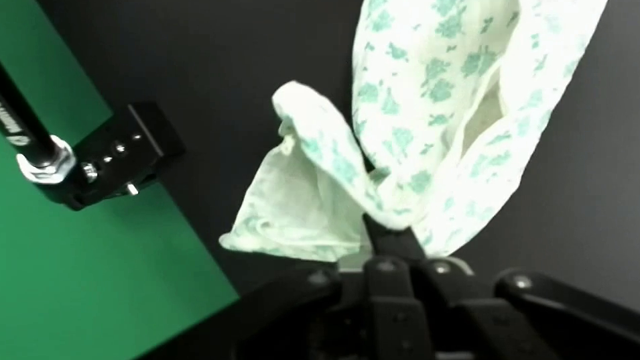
Q: Determine whether the point at (261, 80) is located at a distance greater than 8.1 in from the camera.
A: yes
Q: Determine whether the point at (252, 45) is located at a distance greater than 17 in from the camera.
A: no
Q: Determine whether the point at (153, 51) is located at a distance greater than 5.9 in from the camera.
A: yes
Q: Determine whether the point at (185, 271) is located at a distance greater than 30 in from the camera.
A: no
Q: Determine whether the point at (608, 228) is located at a distance greater than 20 in from the camera.
A: no
Q: Determine whether the point at (153, 83) is located at a distance greater than 9.2 in from the camera.
A: yes
